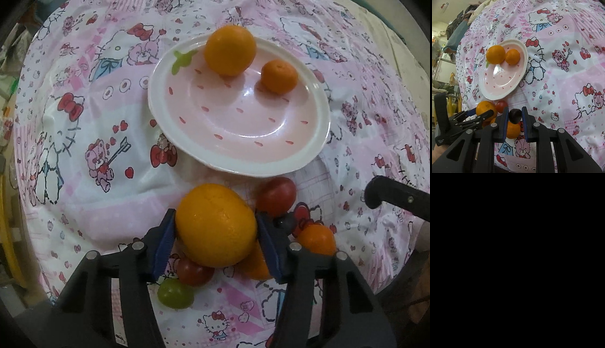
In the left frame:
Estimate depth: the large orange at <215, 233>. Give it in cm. 9.5 cm
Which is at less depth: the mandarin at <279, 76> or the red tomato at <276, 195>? the red tomato
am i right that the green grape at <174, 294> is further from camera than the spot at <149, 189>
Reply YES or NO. NO
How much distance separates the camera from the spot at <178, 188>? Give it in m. 0.142 m
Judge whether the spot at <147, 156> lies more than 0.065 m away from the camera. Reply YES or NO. YES
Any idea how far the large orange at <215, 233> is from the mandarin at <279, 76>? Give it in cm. 17.0 cm
